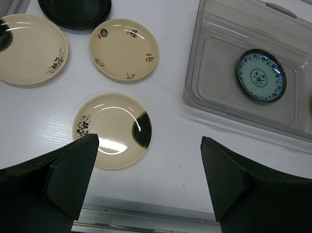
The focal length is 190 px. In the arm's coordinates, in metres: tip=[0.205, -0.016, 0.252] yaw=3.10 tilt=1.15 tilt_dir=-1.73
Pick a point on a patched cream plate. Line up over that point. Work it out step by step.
Patched cream plate: at (109, 129)
Where the gripper would land: (121, 156)
Error right in the picture ~ -0.024 m
Error up in the picture ~ 0.053 m
Picture right, in the arm's axes = (cos(yaw), sin(yaw)) = (cos(3.10), sin(3.10)) = (-0.999, 0.042)
Picture up, in the arm's axes = (-sin(yaw), cos(yaw)) = (-0.042, -0.999)
Move = error right * picture right + error up * picture up = -0.024 * (-0.999, 0.042) + 0.053 * (-0.042, -0.999) = (0.022, -0.054) m
Goal = tip + move = (0.205, -0.016) + (0.022, -0.054) = (0.227, -0.070) m
Distance to move = sqrt(0.022**2 + (-0.054)**2) = 0.058 m
Lined up before the move (within 0.02 m)? 0.058 >= 0.02, so no
